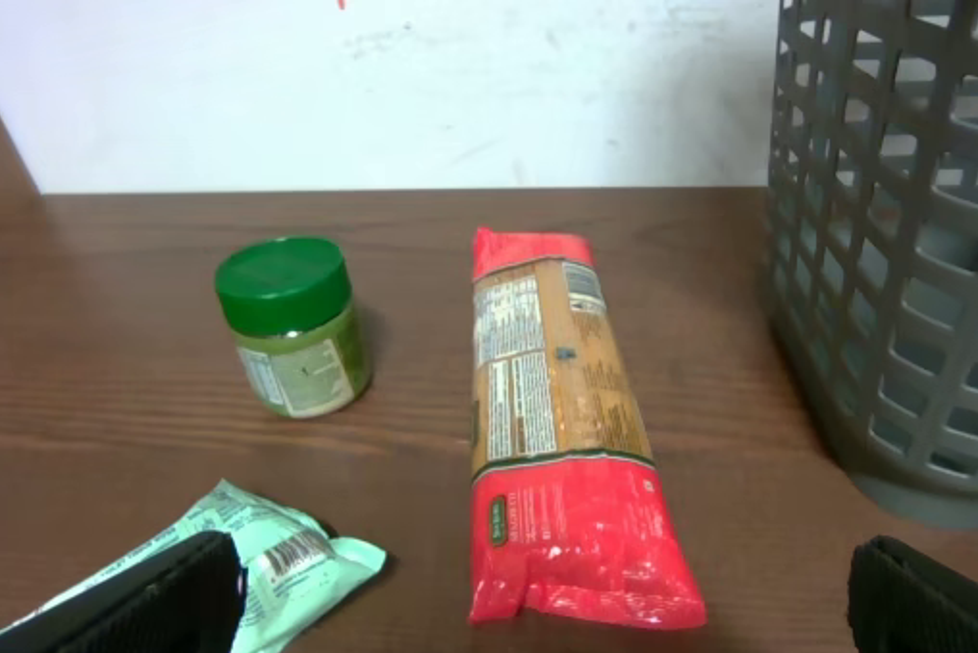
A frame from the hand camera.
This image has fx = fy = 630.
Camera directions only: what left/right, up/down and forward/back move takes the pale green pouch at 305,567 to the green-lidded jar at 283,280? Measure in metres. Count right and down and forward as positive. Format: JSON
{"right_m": -0.040, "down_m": -0.119, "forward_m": 0.078}

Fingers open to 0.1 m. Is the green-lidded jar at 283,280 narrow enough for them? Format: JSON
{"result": true}

